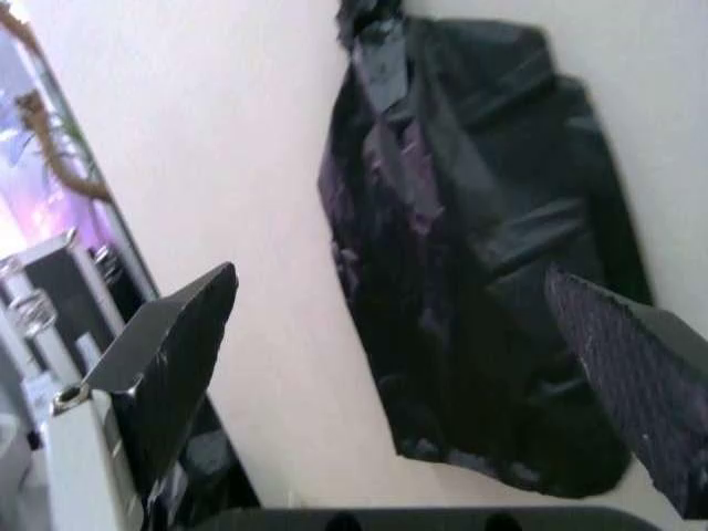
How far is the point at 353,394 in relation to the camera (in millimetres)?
559

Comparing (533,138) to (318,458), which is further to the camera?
(318,458)

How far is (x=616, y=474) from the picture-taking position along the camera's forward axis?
32.0 cm

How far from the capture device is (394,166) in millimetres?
354

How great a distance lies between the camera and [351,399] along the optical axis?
565mm

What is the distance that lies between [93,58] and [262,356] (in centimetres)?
47.1

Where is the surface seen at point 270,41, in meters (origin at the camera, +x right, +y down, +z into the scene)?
(-0.096, -0.207, 0.437)

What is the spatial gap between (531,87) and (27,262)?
115.1 cm

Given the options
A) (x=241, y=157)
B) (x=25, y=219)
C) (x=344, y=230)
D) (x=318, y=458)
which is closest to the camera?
(x=344, y=230)

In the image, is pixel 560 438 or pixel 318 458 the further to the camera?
pixel 318 458

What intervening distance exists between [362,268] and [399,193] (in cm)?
10.2

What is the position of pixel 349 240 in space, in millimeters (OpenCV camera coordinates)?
(-1, -24, 432)

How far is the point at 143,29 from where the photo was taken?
20.71 inches

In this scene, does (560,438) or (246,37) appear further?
(246,37)

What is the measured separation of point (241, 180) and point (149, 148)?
0.654ft

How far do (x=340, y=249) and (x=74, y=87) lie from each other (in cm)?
56.5

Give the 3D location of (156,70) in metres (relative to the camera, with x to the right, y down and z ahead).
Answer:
(-0.291, -0.224, 0.539)

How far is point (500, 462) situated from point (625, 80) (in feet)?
0.95

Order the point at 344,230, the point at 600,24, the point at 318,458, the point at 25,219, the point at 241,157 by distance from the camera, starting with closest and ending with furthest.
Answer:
the point at 600,24 < the point at 344,230 < the point at 241,157 < the point at 318,458 < the point at 25,219

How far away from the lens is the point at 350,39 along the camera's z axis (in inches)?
13.61

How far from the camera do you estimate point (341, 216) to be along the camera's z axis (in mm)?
426

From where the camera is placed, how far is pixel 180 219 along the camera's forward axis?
62.5cm

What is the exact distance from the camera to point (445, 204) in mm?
322
